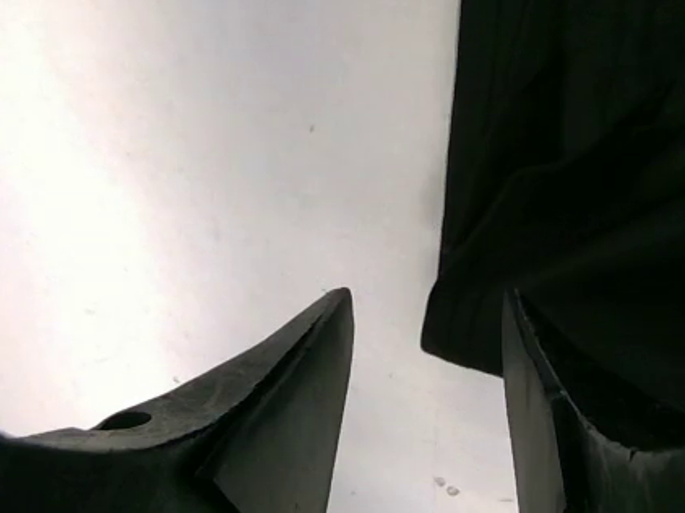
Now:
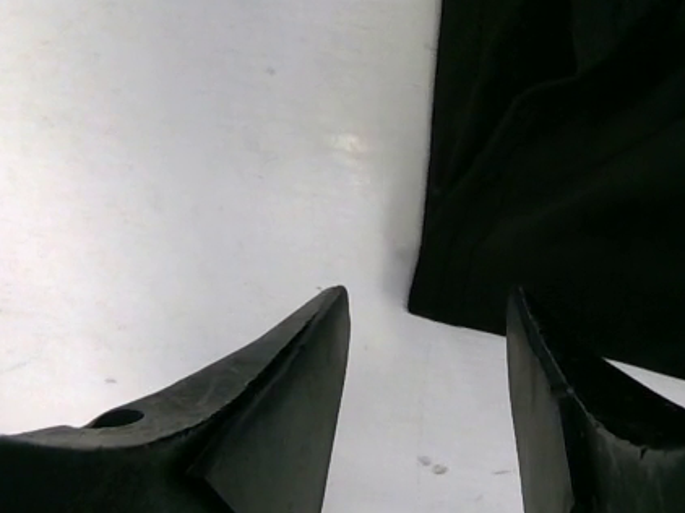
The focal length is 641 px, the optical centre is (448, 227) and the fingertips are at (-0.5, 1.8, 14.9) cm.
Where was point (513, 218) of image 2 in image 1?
[512, 277]
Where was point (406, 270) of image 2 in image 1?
[420, 313]
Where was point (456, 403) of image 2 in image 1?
[466, 434]
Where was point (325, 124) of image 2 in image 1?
[356, 179]
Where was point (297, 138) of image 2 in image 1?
[333, 190]
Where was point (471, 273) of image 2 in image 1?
[476, 321]
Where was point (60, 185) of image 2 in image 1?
[139, 211]
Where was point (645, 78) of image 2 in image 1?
[632, 164]
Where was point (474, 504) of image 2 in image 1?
out of view
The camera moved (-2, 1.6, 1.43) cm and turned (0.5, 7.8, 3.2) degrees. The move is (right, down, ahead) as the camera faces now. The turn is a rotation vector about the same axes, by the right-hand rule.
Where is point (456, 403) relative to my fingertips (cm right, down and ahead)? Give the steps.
In image 1: (466, 434)
Lens distortion: small
Corrected for the turn = (466, 434) rotated by (-0.5, -7.8, -3.2) degrees = (390, 442)
Parallax in x = 390 - 456 = -66 px
Pixels from centre = 390 - 448 = -58 px
Depth = (focal length * move right - pixels from centre * move ahead) / parallax = (641 * (-2) - (-58) * 1.43) / (-66) = (-1282 - (-82.94)) / (-66) = -1199.06 / (-66) = 18.2 cm
Right of the camera = (x - centre x) * depth / focal length = (456 - 448) * 18.2 / 641 = 0.2 cm
Down from the camera = (y - centre y) * depth / focal length = (403 - 227) * 18.2 / 641 = 5.0 cm
Offset = (right, down, depth) - fingertips = (0.2, 5.0, 18.2) - (-0.5, 1.8, 14.9) = (0.7, 3.2, 3.3) cm
Between the fingers? no
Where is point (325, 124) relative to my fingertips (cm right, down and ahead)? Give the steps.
In image 1: (356, 179)
Lens distortion: small
Corrected for the turn = (356, 179) rotated by (-0.5, -7.8, -3.2) degrees = (262, 191)
Parallax in y = 191 - 124 = 67 px
Pixels from centre = 191 - 227 = -36 px
Depth = (focal length * move down - pixels from centre * move ahead) / parallax = (641 * 1.6 - (-36) * 1.43) / 67 = (1025.6 - (-51.48)) / 67 = 1077.08 / 67 = 16.1 cm
Right of the camera = (x - centre x) * depth / focal length = (325 - 448) * 16.1 / 641 = -3.1 cm
Down from the camera = (y - centre y) * depth / focal length = (124 - 227) * 16.1 / 641 = -2.6 cm
Offset = (right, down, depth) - fingertips = (-3.1, -2.6, 16.1) - (-0.5, 1.8, 14.9) = (-2.6, -4.4, 1.2) cm
Between the fingers? no
